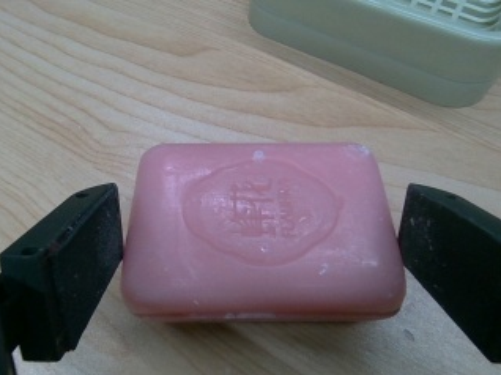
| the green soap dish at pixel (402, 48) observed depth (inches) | 5.7 |
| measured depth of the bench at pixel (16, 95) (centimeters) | 15.7 |
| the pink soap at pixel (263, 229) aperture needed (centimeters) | 6.5 |
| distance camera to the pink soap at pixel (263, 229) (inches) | 3.2 |
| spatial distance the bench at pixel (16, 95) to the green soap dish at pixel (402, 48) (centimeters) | 17.3 |
